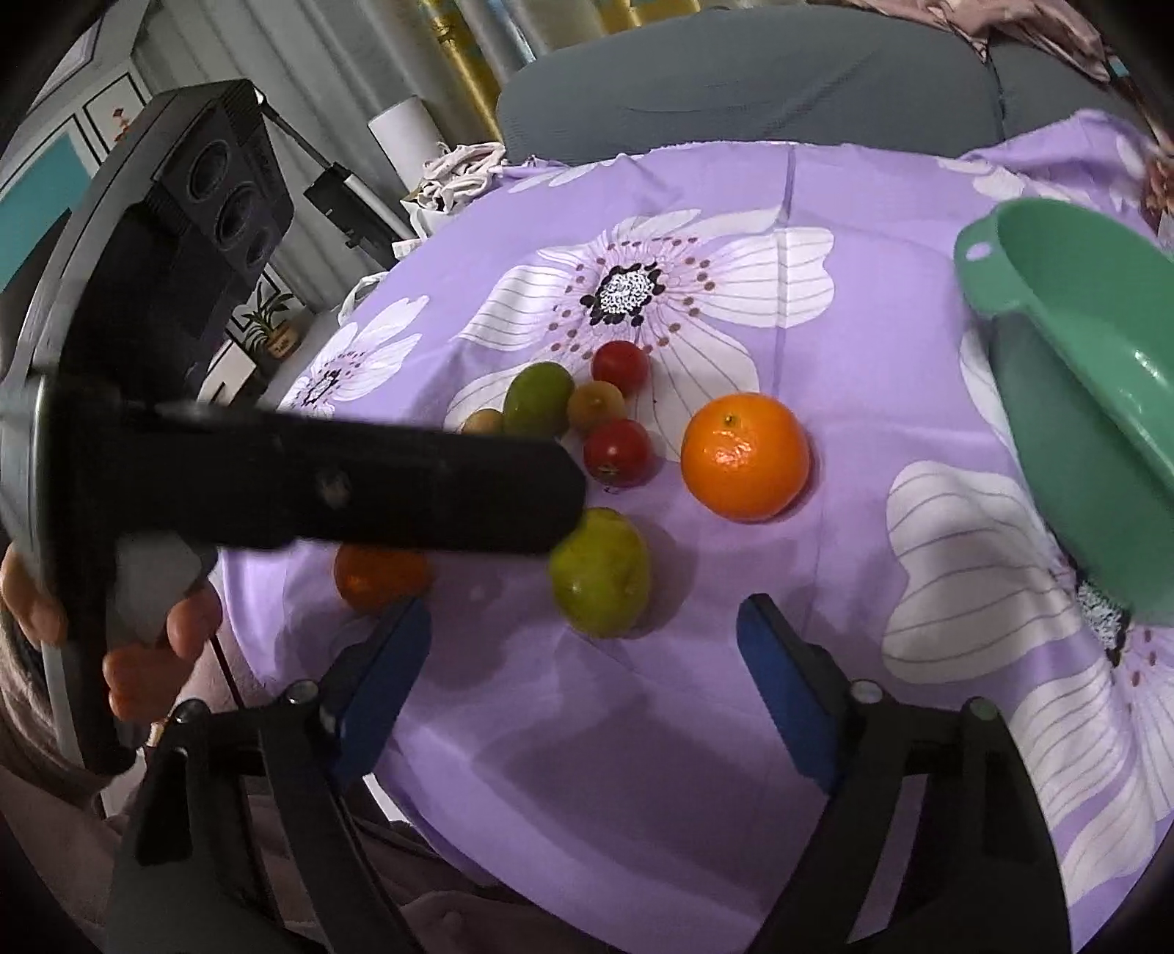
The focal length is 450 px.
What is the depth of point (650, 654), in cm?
13.5
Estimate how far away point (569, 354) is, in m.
0.249
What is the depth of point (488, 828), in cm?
11.0
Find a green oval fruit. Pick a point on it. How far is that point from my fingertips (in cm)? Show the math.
Where the fingertips would meet: at (594, 603), depth: about 12.9 cm
Green oval fruit: at (600, 573), depth: about 13.2 cm
Forward = object depth - fingertip depth = 13.2 - 12.9 = 0.3 cm
Right of the fingertips: about 0.2 cm
Down from the fingertips: about -0.9 cm
Total distance = sqrt(forward^2 + right^2 + down^2) = sqrt(0.3^2 + 0.2^2 + (-0.9)^2) = 1.0 cm
